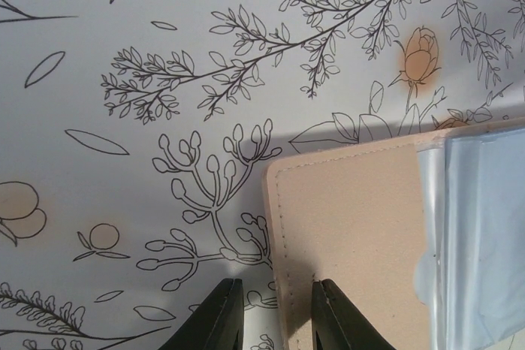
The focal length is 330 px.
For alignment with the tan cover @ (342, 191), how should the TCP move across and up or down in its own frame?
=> right 0.020 meters; up 0.025 meters
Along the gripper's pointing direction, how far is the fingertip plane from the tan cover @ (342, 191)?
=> 0.019 meters
